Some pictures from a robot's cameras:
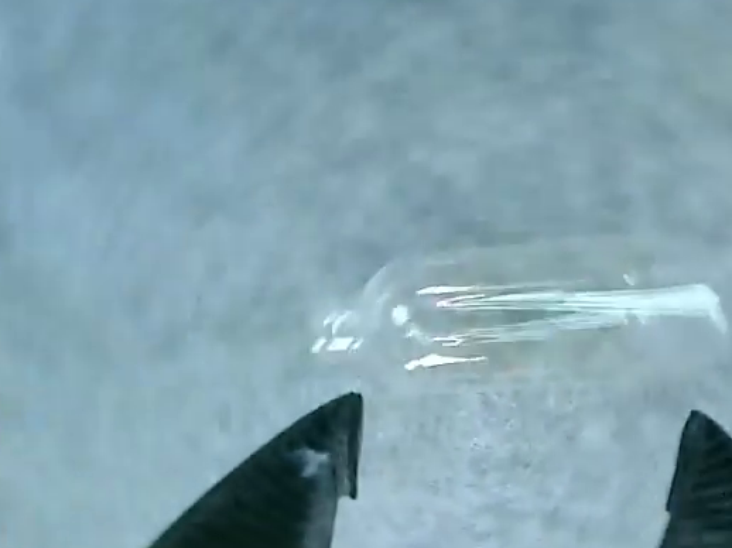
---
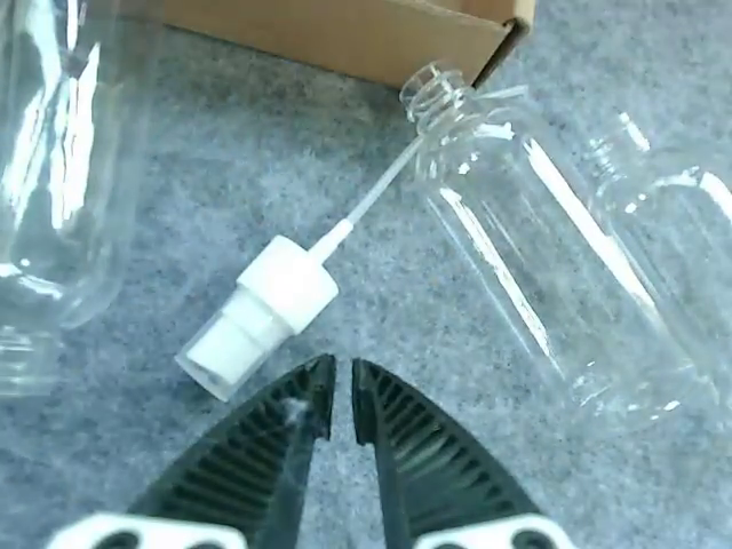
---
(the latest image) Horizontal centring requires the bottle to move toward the left.
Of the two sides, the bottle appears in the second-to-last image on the right.
